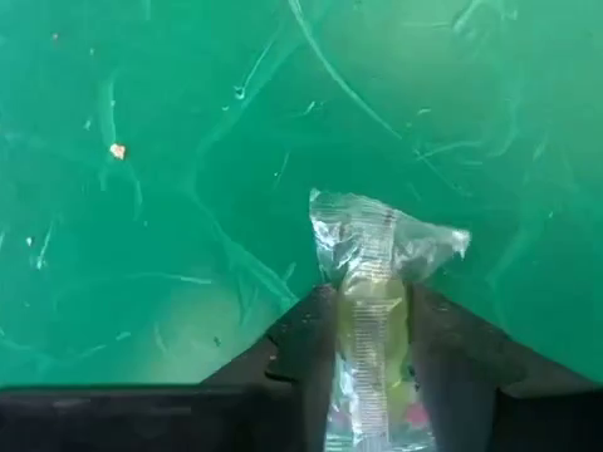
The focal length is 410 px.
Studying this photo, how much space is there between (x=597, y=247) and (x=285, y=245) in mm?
84

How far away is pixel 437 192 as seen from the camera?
0.097 metres

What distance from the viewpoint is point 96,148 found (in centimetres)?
9.1

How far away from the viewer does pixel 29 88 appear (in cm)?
8.7

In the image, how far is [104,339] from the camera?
105 mm

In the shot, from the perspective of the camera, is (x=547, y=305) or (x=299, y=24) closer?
(x=299, y=24)

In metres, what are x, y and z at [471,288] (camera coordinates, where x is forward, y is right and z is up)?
(0.105, 0.046, -0.017)

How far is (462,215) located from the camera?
9.9 centimetres

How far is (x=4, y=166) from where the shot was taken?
9.1cm

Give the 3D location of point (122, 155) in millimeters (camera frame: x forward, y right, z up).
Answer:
(91, -39, 15)

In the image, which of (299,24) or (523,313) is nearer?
(299,24)

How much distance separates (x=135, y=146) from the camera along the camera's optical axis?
91 millimetres

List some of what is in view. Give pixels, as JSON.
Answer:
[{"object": "clear greenish candy", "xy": [372, 269]}]

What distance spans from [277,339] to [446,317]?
0.116ft

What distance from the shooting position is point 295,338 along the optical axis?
0.239 feet

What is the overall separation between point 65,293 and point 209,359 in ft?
0.123
